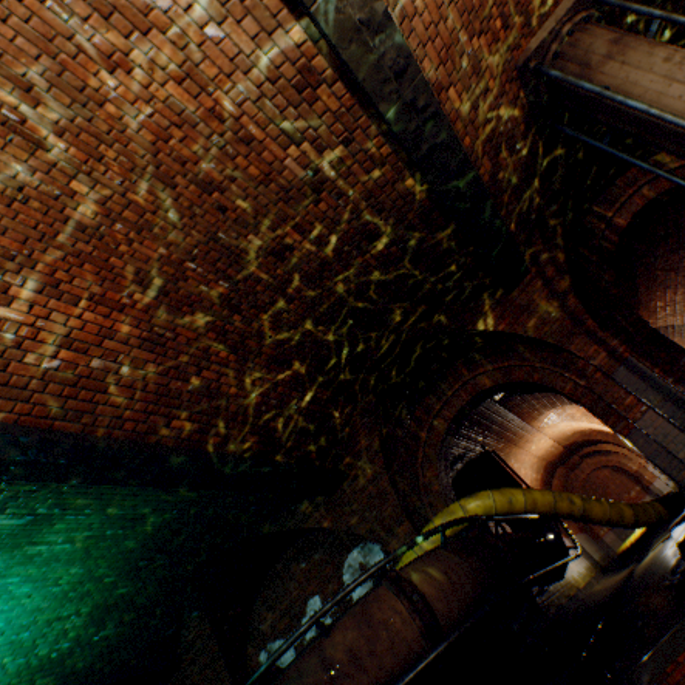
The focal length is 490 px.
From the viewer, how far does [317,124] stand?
4805mm

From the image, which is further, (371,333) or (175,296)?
(371,333)

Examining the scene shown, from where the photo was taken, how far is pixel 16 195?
4.06 metres

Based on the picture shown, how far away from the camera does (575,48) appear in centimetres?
579

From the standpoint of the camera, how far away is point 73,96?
3.84 m

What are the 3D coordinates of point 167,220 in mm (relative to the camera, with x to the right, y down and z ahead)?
(-1623, -1156, 4845)

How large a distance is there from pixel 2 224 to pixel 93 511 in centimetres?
386

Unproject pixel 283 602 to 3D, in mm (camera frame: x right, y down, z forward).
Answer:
(-1174, 5436, 10606)

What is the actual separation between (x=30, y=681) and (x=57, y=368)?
590cm

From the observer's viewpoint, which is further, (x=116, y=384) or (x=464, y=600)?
(x=464, y=600)

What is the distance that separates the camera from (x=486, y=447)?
46.2 ft

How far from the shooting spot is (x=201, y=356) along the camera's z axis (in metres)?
6.02

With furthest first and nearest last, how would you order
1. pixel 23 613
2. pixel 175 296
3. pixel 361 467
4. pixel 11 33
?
pixel 361 467, pixel 23 613, pixel 175 296, pixel 11 33

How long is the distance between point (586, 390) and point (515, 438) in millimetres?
7230

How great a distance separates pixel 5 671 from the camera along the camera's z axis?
750 cm

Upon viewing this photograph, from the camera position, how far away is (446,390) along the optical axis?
387 inches

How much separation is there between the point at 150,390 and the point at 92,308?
48.3 inches

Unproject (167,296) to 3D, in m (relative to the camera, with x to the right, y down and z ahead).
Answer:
(-1.78, -0.48, 5.34)

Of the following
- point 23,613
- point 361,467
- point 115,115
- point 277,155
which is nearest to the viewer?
point 115,115

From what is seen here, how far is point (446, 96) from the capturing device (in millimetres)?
5350

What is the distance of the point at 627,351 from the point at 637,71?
4650mm

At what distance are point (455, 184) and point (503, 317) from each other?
3.47 m

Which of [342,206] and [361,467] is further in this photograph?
[361,467]
